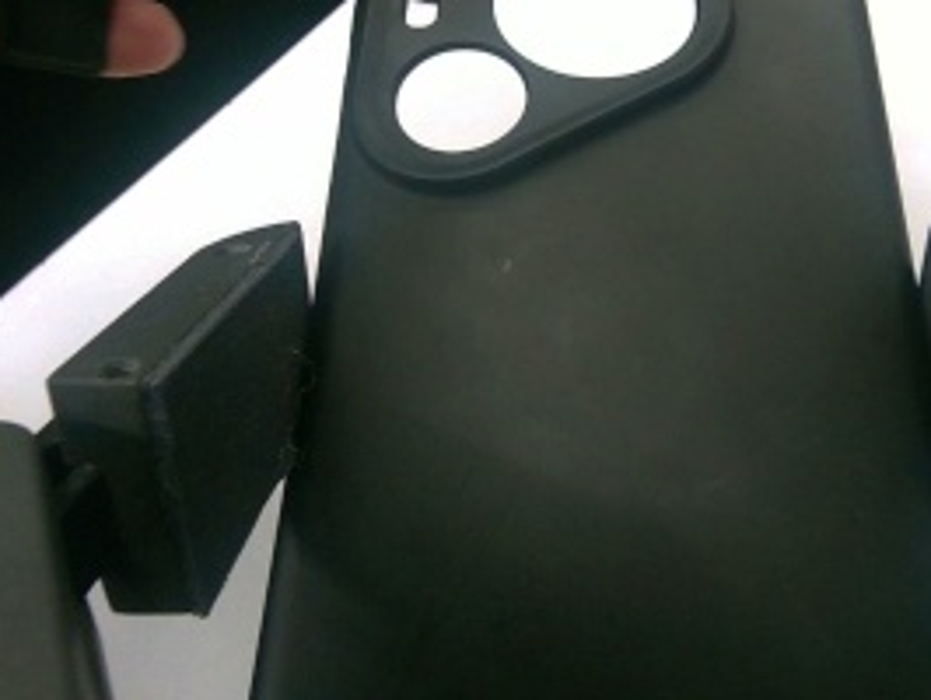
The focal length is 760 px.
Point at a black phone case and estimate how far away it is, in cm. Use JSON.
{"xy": [624, 502], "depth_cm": 8.1}
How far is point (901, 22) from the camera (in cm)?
25.3
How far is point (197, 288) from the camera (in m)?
0.077
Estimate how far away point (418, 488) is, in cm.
8.2
